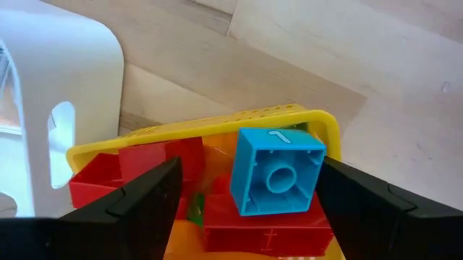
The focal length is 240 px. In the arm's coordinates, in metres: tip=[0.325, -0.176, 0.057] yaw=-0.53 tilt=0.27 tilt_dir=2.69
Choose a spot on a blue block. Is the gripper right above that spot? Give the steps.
Blue block: at (277, 171)
Where the gripper would land: (252, 168)
Gap right in the picture ≈ 0.012 m
Gap up in the picture ≈ 0.005 m
Picture right, in the arm's axes = (cos(yaw), sin(yaw)) = (cos(-0.53), sin(-0.53)) = (0.863, -0.506)
Picture up, in the arm's axes = (-sin(yaw), cos(yaw)) = (0.506, 0.863)
Move = gap right · picture right + gap up · picture up = 0.012 · (0.863, -0.506) + 0.005 · (0.506, 0.863) = (0.013, -0.002) m
New position = tip + move = (0.325, -0.176) + (0.013, -0.002) = (0.338, -0.178) m
Length of the move = √(0.013² + (-0.002)²) = 0.013 m
Lined up (within 0.02 m)? 0.013 < 0.02, so yes
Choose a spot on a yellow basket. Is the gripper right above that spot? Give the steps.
Yellow basket: at (216, 126)
Where the gripper would land: (252, 168)
Gap right in the picture ≈ -0.018 m
Gap up in the picture ≈ 0.017 m
Picture right, in the arm's axes = (cos(yaw), sin(yaw)) = (cos(-0.53), sin(-0.53)) = (0.863, -0.506)
Picture up, in the arm's axes = (-sin(yaw), cos(yaw)) = (0.506, 0.863)
Move = gap right · picture right + gap up · picture up = -0.018 · (0.863, -0.506) + 0.017 · (0.506, 0.863) = (-0.007, 0.024) m
New position = tip + move = (0.325, -0.176) + (-0.007, 0.024) = (0.318, -0.152) m
Length of the move = √((-0.007)² + 0.024²) = 0.025 m
Lined up (within 0.02 m)? 0.025 ≥ 0.02, so no
